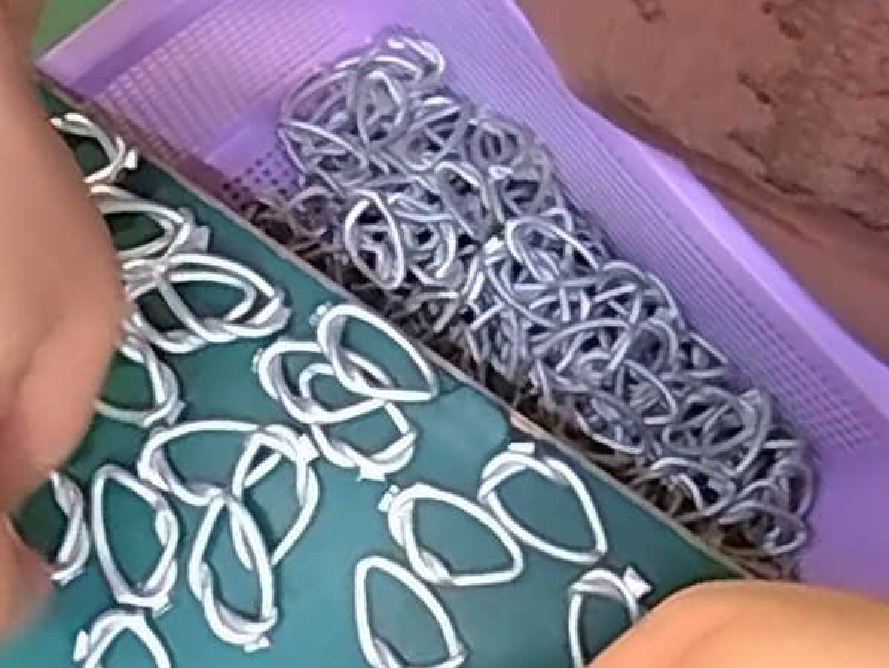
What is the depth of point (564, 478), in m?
0.250
